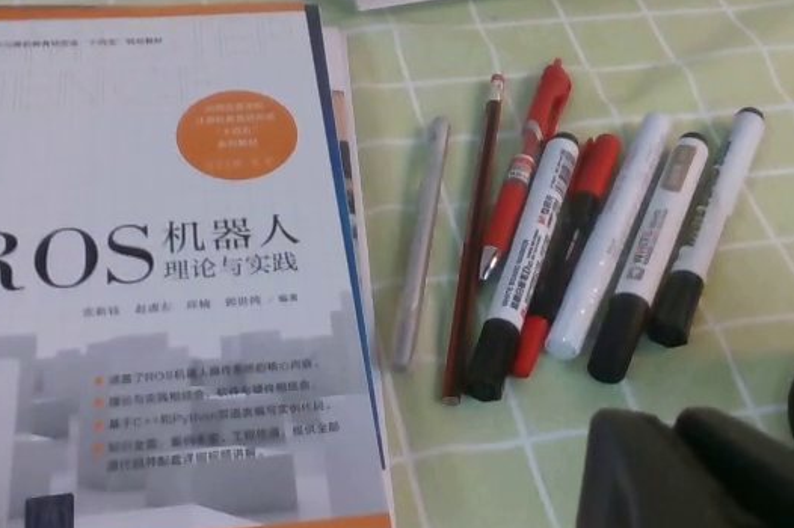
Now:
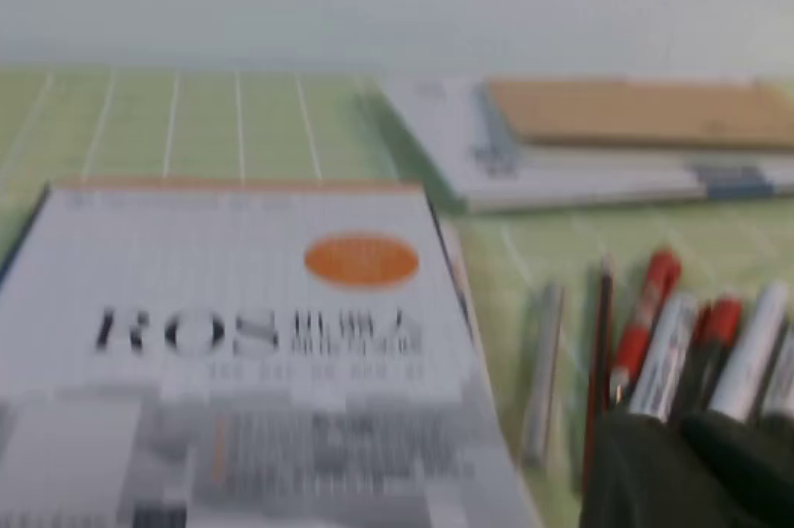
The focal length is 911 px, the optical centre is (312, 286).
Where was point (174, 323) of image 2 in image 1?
[44, 252]
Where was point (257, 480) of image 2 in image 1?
[138, 456]
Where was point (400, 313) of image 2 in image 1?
[276, 217]
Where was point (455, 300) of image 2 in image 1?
[332, 195]
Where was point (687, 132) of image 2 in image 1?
out of view
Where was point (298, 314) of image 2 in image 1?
[171, 228]
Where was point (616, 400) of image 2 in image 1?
[484, 282]
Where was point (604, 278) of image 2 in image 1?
[492, 106]
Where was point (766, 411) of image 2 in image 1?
[619, 295]
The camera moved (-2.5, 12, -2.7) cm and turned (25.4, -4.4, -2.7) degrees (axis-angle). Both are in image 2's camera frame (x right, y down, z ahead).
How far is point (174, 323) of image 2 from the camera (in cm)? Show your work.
Same point in image 1: (44, 252)
Lens distortion: small
With the camera's turn undone = (44, 252) rotated by (-25.4, 4.4, 2.7) degrees = (93, 662)
Shift in y = 662 − 323 = 339 px
Pixels from centre = 662 − 286 = 376 px
Depth = (focal length × move down − pixels from centre × move ahead) / shift = (911 × 12 − 376 × (-2.7)) / 339 = (10932 − (-1015.2)) / 339 = 11947.2 / 339 = 35.2 cm
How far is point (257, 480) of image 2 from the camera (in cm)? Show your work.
Same point in image 1: (138, 456)
Lens distortion: small
With the camera's turn undone = (138, 456) rotated by (-25.4, 4.4, 2.7) degrees = (162, 931)
Shift in y = 931 − 480 = 451 px
Pixels from centre = 931 − 286 = 645 px
Depth = (focal length × move down − pixels from centre × move ahead) / shift = (911 × 12 − 645 × (-2.7)) / 451 = (10932 − (-1741.5)) / 451 = 12673.5 / 451 = 28.1 cm
